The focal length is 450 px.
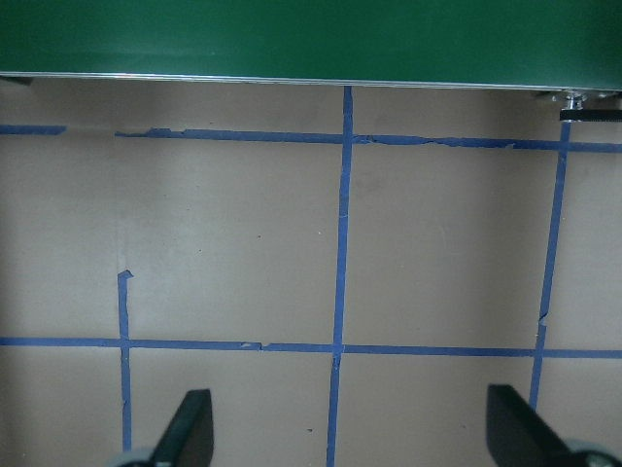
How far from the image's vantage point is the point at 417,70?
0.412 metres

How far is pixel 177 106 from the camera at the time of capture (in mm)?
483

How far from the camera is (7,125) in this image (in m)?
0.483

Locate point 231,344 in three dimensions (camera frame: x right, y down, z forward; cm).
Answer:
(-9.8, 13.1, 52.7)

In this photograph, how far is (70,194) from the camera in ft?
1.626

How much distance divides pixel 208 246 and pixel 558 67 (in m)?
0.396

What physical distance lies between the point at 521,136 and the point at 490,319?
211mm

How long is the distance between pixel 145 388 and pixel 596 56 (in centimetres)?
59.1

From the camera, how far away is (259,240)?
19.99 inches

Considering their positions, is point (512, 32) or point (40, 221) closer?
point (512, 32)

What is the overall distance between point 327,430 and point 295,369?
0.088m

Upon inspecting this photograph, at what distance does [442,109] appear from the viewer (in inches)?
19.23

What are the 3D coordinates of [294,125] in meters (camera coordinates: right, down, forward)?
(-0.022, -0.116, 0.489)

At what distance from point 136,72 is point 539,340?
523 millimetres

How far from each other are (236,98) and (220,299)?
22.4 cm

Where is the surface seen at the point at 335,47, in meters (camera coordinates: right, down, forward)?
(0.019, -0.169, 0.408)

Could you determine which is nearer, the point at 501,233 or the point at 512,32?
the point at 512,32

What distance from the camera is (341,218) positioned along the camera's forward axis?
50.5cm

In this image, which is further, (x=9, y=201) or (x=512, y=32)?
(x=9, y=201)

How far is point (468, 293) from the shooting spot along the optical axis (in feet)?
1.711

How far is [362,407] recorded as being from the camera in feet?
1.777
